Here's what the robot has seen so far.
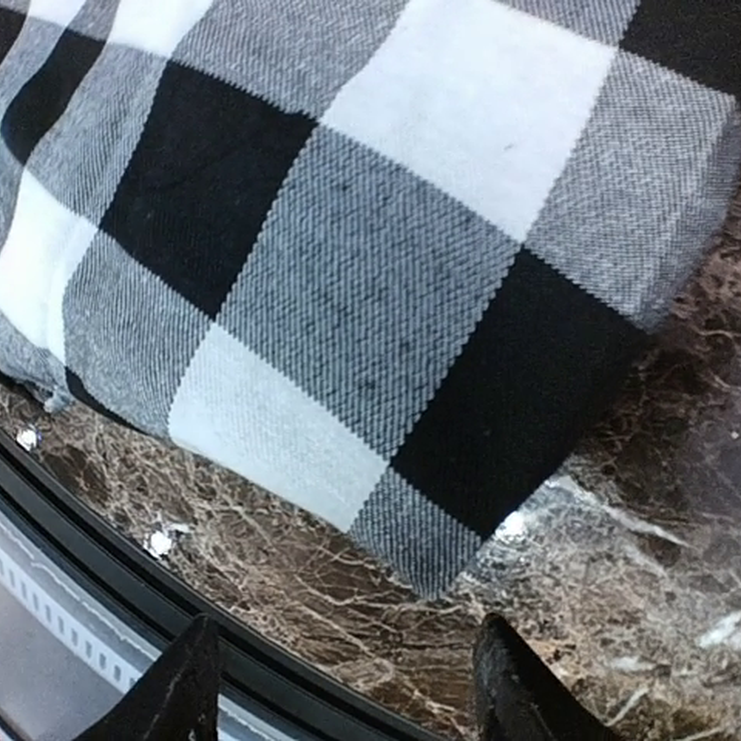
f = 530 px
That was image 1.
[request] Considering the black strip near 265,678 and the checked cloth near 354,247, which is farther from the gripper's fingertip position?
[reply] the black strip
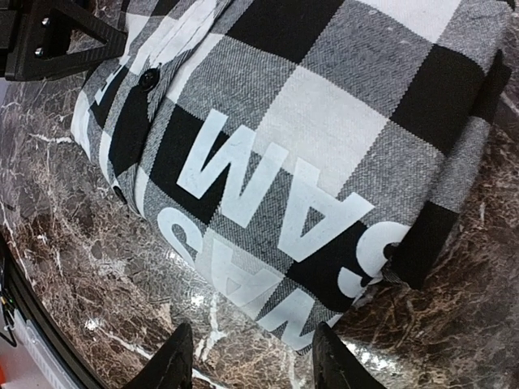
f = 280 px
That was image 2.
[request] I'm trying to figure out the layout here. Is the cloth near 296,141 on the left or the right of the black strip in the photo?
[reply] left
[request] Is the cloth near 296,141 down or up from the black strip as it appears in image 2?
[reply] up
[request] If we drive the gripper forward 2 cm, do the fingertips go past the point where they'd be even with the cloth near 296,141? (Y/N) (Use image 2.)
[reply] N
